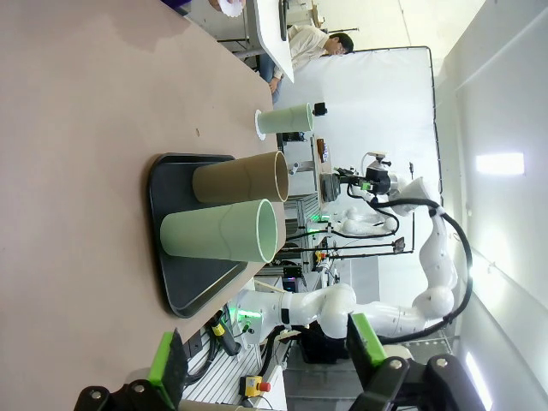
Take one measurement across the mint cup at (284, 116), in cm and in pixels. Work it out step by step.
Actual span ≈ 7.3 cm
Opposite edges: (283, 108), (286, 131)
Apparent span = √((286 − 283)² + (131 − 108)²) = 23 px
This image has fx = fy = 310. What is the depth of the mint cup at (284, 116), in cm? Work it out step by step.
Distance from the camera = focal length × actual span ÷ apparent span = 310 × 7.3 ÷ 23 = 98.4 cm
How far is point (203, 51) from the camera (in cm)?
59.8
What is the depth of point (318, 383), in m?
2.953
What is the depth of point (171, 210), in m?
0.468
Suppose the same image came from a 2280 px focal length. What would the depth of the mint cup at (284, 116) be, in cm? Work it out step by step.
Distance from the camera = focal length × actual span ÷ apparent span = 2280 × 7.3 ÷ 23 = 723.7 cm
